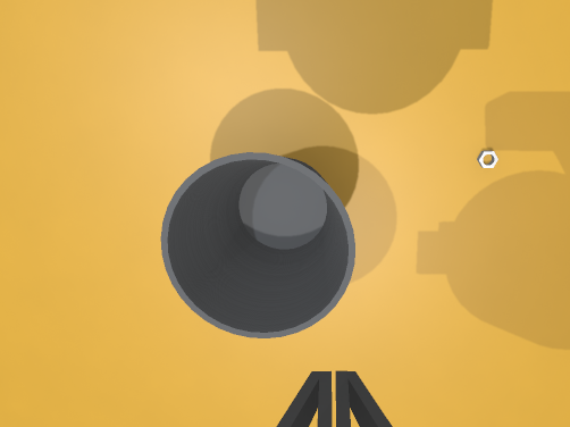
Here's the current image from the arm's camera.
Input: lateral offset of the cup from the gripper fingers?
1) right 2 inches 2) left 2 inches
Output: 2
Input: lateral offset of the nut from the gripper fingers?
1) left 4 inches 2) right 4 inches
Output: 2
Input: Is the fingertip distance to the point at (334, 325) shorter than 4 inches?
1) Yes 2) No
Output: 2
Input: How deep is the cup relative to the fingertips, in the gripper's pointing direction?
1) 11 inches 2) 7 inches
Output: 2
